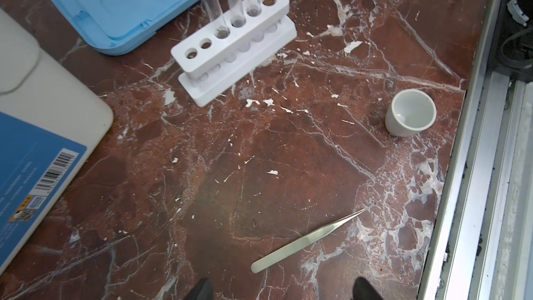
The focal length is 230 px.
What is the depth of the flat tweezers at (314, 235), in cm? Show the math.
Physical span ≈ 13.5 cm
Endpoints: (251, 270), (365, 208)
Span in the image = sqrt((365 - 251)^2 + (270 - 208)^2) = 130 px
Distance = focal length * physical span / span in the image = 230 * 13.5 / 130 = 23.9 cm
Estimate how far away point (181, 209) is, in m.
0.250
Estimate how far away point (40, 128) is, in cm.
19.7
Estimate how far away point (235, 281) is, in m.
0.232
